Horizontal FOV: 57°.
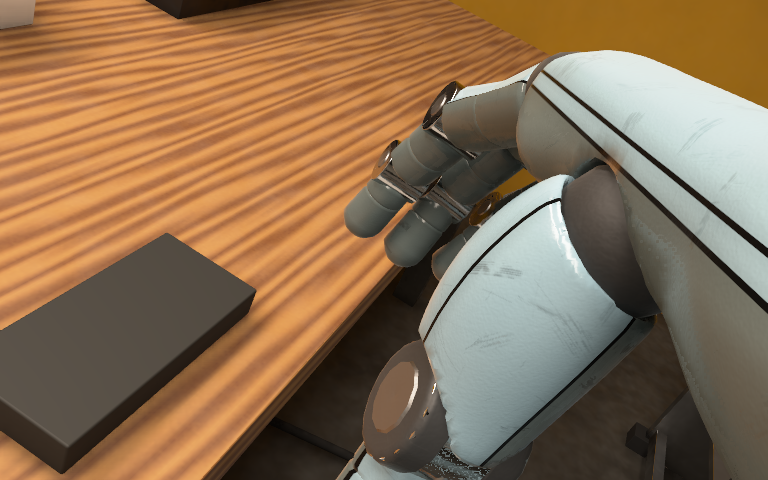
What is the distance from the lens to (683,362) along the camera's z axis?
81 mm

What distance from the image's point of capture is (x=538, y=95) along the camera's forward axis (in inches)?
5.52

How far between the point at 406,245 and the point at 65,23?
86.6cm

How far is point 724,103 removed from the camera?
0.329 feet

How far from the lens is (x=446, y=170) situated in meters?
0.226

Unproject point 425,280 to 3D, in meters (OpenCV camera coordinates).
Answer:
(0.118, 0.115, 2.013)

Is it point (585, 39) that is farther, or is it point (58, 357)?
point (585, 39)

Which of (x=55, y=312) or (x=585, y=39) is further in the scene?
(x=585, y=39)

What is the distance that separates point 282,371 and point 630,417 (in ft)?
5.607

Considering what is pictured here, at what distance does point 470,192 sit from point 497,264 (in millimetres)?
129

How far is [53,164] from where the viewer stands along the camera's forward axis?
69.9 cm

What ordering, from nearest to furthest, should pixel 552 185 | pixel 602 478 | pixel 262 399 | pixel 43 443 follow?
pixel 552 185 < pixel 43 443 < pixel 262 399 < pixel 602 478

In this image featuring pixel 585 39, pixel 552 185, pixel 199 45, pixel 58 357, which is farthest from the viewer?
pixel 585 39

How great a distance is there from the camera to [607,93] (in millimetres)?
118

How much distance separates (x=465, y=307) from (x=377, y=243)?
0.698 metres

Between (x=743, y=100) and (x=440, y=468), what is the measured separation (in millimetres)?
75

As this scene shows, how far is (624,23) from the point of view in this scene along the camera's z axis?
90.31 inches

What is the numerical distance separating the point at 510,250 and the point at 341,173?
80.6 cm

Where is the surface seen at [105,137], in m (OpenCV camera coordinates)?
(-0.302, -0.111, 0.770)

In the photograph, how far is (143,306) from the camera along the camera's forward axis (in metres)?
0.555

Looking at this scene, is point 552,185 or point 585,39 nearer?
point 552,185

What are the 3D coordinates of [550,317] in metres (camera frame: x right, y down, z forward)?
(0.025, 0.012, 0.105)

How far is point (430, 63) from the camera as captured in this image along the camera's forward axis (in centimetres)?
139.1
